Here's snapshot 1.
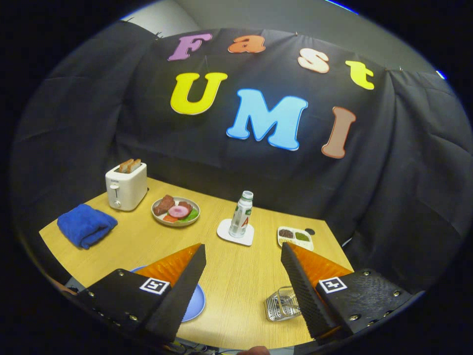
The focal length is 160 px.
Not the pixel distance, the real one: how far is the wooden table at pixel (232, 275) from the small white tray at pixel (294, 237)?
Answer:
Approximately 0.336 metres.
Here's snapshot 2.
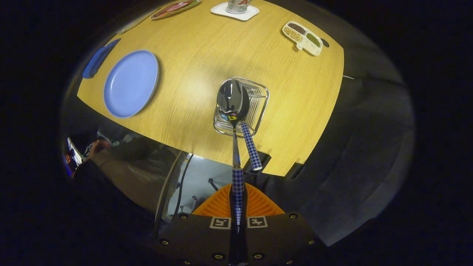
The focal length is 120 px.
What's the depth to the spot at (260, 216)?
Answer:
Approximately 0.072 metres.
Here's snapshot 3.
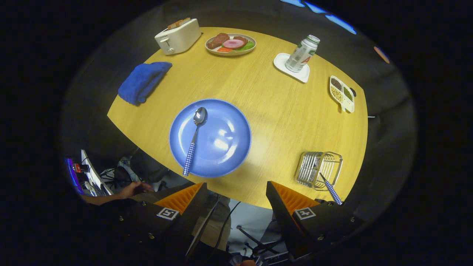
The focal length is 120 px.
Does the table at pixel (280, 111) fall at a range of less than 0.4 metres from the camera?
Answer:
Yes.
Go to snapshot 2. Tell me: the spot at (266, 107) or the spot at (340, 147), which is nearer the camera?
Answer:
The spot at (266, 107).
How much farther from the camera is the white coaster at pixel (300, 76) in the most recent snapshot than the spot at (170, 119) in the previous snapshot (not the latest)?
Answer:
0.085 metres.
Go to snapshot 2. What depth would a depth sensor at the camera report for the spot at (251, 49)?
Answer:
Approximately 0.222 metres.
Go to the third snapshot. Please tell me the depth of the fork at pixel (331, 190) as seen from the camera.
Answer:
Approximately 0.193 metres.
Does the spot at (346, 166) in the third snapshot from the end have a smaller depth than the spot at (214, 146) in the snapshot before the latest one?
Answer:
No.
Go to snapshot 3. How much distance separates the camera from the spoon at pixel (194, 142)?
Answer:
Approximately 0.285 metres.
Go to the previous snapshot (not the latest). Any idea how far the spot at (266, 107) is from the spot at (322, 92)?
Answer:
Approximately 0.212 metres.
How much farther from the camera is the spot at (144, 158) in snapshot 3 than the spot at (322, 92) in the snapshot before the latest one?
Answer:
0.239 metres.
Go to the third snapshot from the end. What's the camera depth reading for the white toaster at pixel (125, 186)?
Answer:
Approximately 0.516 metres.
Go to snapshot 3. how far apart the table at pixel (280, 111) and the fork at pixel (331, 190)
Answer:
Approximately 0.277 metres.
